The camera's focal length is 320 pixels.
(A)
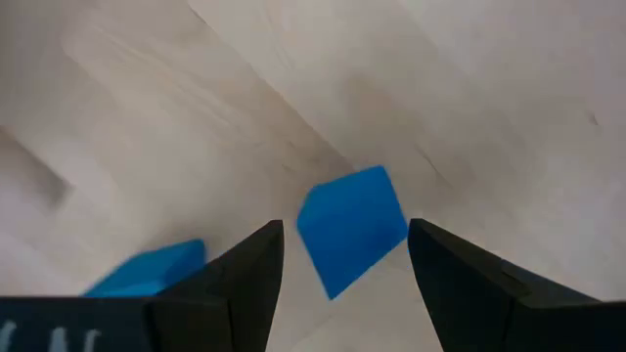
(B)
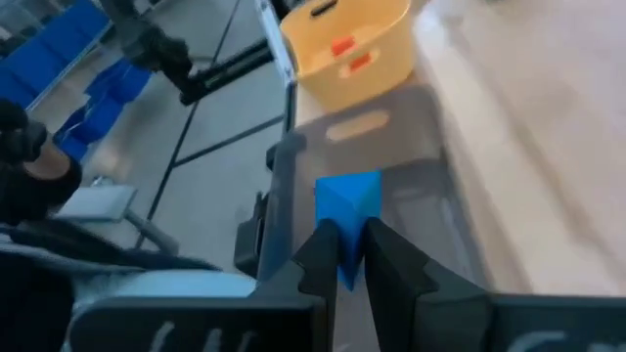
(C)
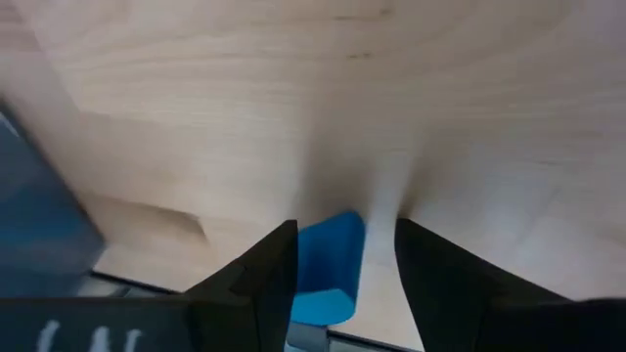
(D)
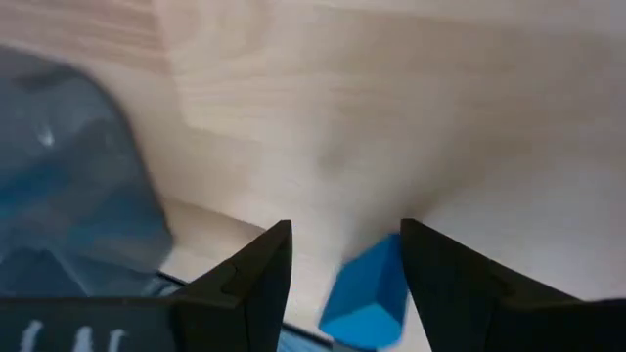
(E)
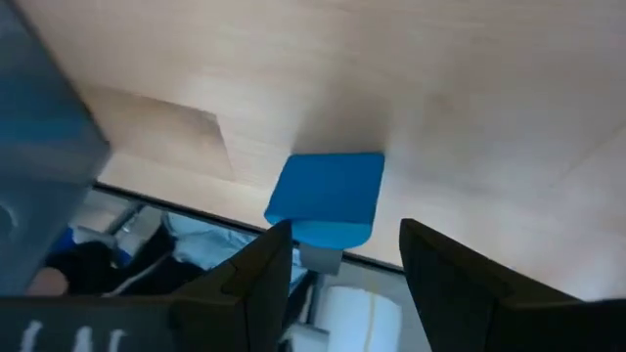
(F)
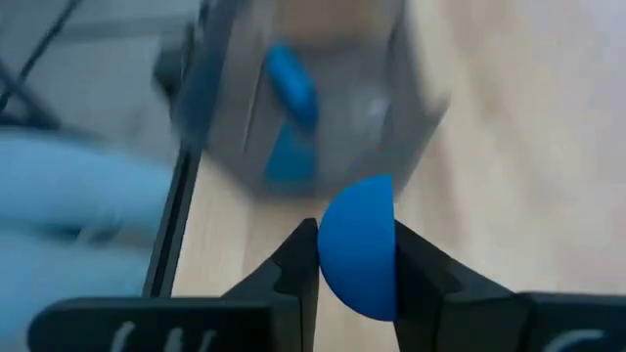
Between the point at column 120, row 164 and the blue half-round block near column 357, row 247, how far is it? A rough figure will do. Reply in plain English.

That's roughly 64 cm.

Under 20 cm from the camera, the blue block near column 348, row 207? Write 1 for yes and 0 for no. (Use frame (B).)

1

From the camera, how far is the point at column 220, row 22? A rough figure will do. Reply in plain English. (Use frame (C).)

Roughly 7 cm.

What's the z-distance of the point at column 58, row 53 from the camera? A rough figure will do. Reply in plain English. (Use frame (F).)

It's roughly 181 cm from the lens.

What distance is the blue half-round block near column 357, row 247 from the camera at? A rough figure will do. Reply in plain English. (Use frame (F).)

The camera is 8 cm from the blue half-round block near column 357, row 247.

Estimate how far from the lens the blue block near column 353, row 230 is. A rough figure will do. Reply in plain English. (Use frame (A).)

Maybe 10 cm.

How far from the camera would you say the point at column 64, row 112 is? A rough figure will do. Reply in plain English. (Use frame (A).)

It's about 12 cm away.

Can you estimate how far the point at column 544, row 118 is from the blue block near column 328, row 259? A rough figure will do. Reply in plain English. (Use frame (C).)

Close to 7 cm.

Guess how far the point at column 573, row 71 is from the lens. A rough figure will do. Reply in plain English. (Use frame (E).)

It's roughly 7 cm from the lens.

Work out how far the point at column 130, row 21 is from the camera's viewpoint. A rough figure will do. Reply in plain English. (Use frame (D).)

Depth: 10 cm.

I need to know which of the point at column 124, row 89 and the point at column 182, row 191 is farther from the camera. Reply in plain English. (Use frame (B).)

Farther: the point at column 124, row 89

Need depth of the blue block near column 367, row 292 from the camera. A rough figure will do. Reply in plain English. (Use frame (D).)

It's 10 cm away.

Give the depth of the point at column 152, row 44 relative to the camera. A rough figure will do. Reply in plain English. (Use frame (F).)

Roughly 175 cm from the viewpoint.

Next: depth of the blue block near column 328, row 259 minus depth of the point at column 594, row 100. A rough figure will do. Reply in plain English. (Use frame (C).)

The blue block near column 328, row 259 sits 4 cm further back.

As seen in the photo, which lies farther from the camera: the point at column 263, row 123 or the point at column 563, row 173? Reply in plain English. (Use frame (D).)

Looks like the point at column 263, row 123.

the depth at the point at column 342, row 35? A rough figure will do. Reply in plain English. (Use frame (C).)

Approximately 7 cm.

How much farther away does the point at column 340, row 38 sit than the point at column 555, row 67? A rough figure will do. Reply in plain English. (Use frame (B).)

About 18 cm.

